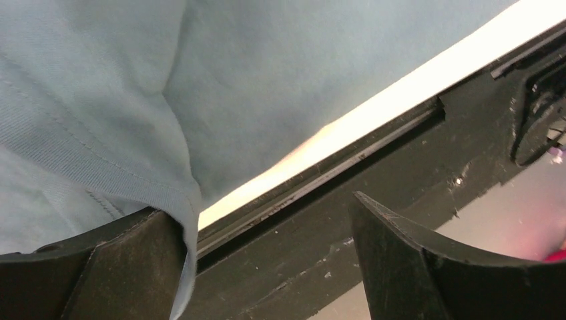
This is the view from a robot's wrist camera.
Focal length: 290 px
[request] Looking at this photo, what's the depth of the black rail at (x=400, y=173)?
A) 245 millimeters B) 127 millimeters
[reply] A
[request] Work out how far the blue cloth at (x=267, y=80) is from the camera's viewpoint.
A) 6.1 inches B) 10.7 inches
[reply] A
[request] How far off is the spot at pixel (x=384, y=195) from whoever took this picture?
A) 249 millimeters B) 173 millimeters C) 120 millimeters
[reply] A
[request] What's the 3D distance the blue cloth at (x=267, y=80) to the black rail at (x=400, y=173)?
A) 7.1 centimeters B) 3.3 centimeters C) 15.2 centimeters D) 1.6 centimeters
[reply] C
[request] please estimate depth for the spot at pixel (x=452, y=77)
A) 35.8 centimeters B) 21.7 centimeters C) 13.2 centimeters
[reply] B
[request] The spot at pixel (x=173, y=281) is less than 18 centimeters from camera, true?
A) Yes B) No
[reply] A
